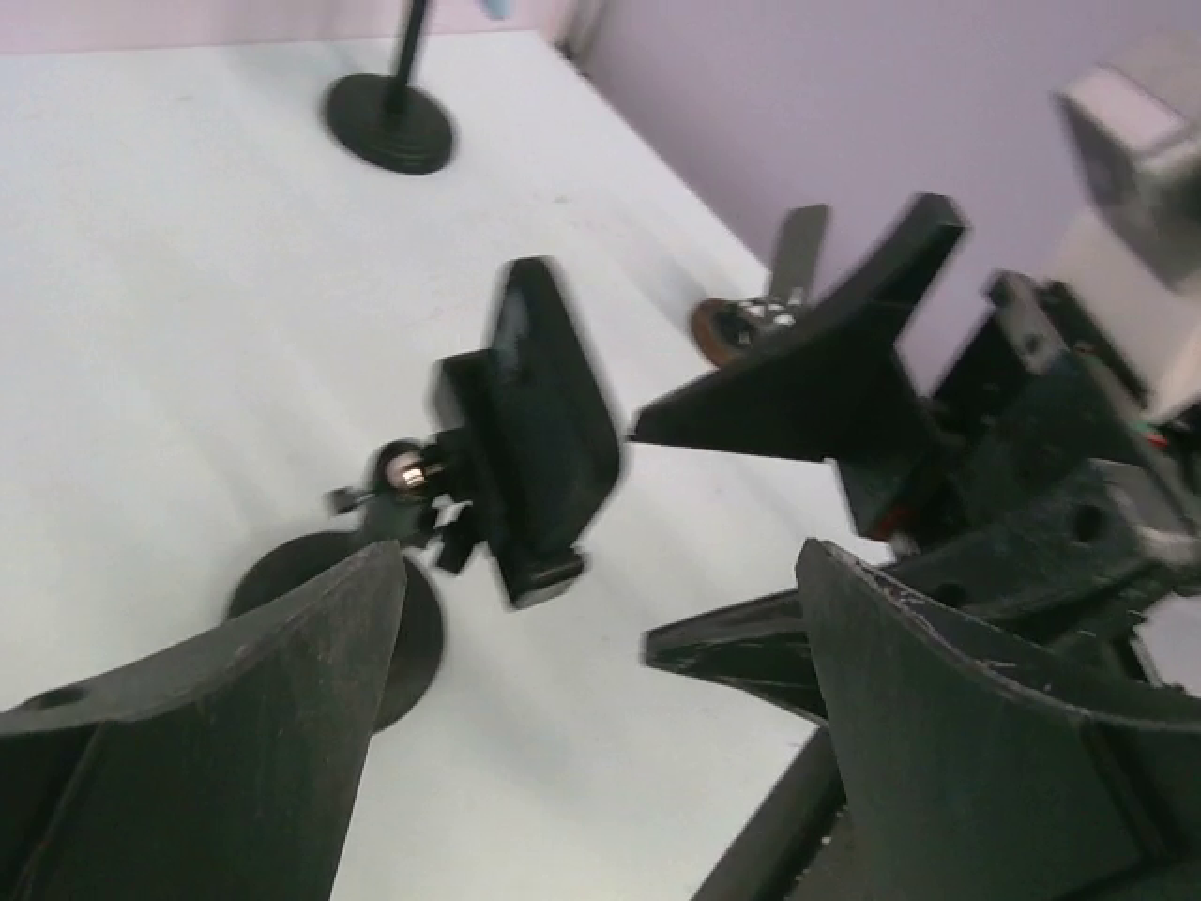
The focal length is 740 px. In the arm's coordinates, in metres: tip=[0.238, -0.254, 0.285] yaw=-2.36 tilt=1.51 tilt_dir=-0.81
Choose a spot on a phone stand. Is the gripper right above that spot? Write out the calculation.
Phone stand: at (518, 470)
Spot straight below the gripper: (371, 798)
Gap right in the image ≈ 0.003 m
Gap up in the image ≈ 0.067 m
Image right, in the arm's axes = (cos(yaw), sin(yaw)) = (cos(-2.36), sin(-2.36)) = (-0.710, -0.704)
Image up, in the arm's axes = (-sin(yaw), cos(yaw)) = (0.704, -0.710)
Move = gap right × image right + gap up × image up = 0.003 × (-0.710, -0.704) + 0.067 × (0.704, -0.710) = (0.045, -0.050) m
New position = tip + move = (0.238, -0.254) + (0.045, -0.050) = (0.283, -0.304) m
Length of the move = √(0.045² + (-0.050)²) = 0.067 m
Lined up (within 0.02 m)? 0.067 ≥ 0.02, so no
